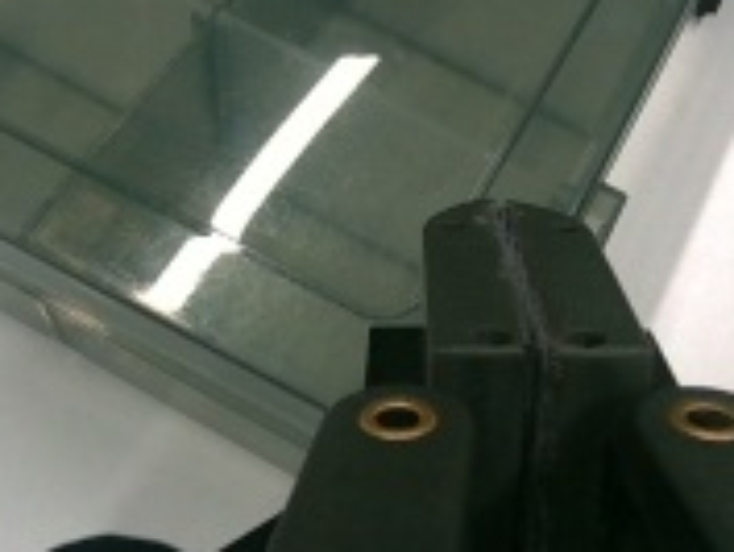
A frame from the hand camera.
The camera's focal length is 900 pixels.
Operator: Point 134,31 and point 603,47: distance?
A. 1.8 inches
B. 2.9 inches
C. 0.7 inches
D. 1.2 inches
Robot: B. 2.9 inches
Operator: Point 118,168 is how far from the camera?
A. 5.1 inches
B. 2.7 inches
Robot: A. 5.1 inches
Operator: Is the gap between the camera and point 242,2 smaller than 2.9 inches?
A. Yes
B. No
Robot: B. No
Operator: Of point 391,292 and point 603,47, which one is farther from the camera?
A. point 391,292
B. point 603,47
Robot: B. point 603,47
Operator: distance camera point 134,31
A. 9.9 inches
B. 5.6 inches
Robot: B. 5.6 inches
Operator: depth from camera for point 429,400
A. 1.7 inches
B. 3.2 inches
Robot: B. 3.2 inches
